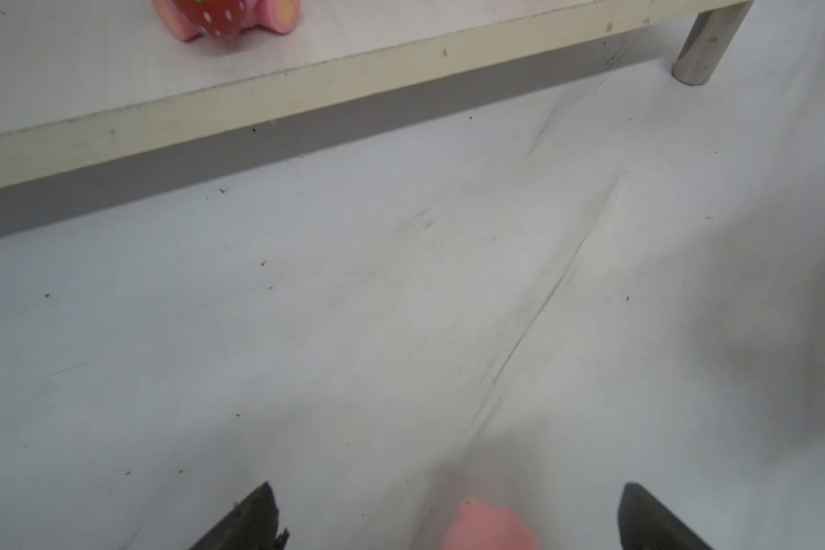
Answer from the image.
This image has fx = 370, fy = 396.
the pink pig near (271,9) forward separation from the fingertips along the gripper's pointing direction ... 10 centimetres
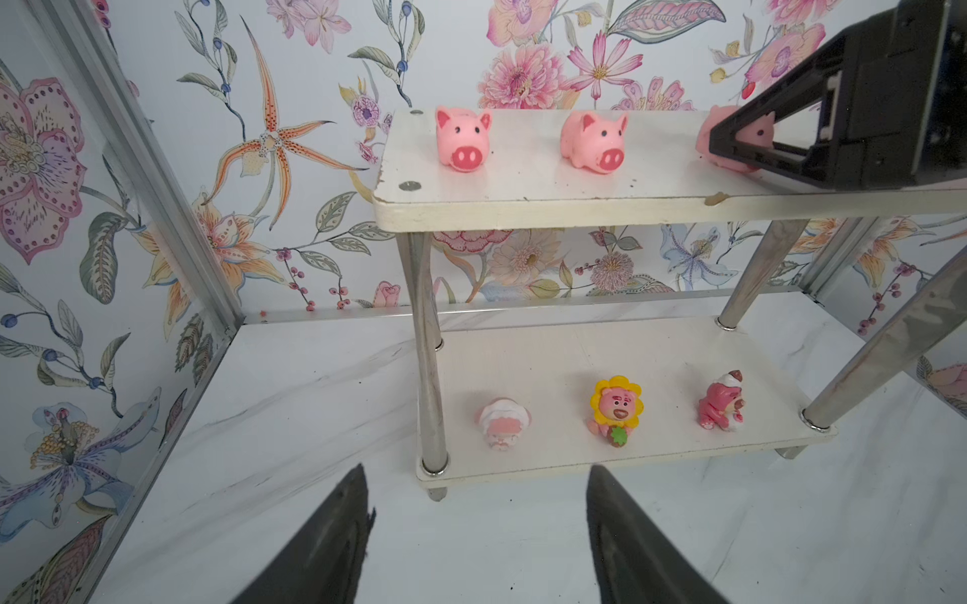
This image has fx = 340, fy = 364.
the whitish round-headed figurine near (501,418) forward separation from the fingertips along the gripper's pointing direction ... 19 centimetres
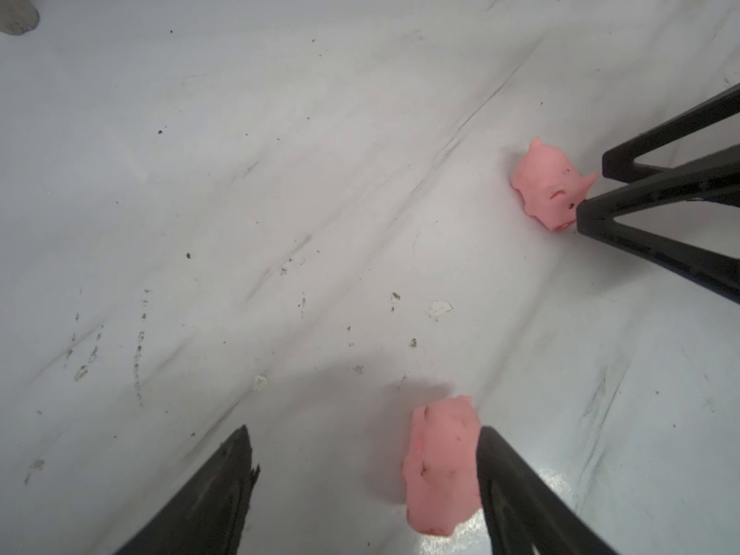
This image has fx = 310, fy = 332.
the pink pig near (547,180) forward separation from the fingertips along the gripper's pointing direction ... 11 centimetres
